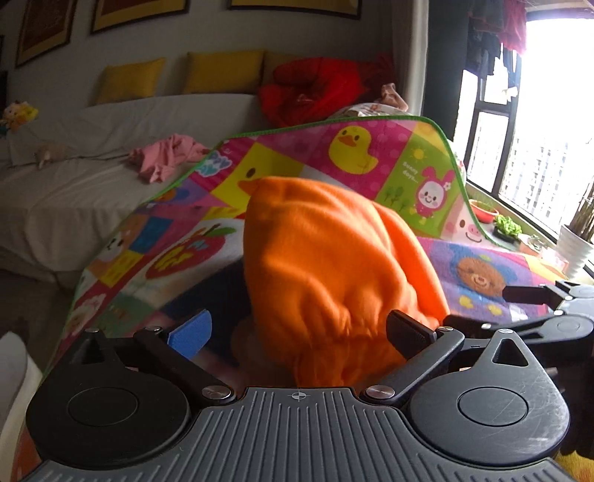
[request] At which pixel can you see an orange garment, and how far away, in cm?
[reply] (334, 274), 20.6 cm
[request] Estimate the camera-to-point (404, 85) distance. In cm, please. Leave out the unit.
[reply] 85.9
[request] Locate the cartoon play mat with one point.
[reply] (479, 274)
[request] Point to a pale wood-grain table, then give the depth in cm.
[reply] Not visible
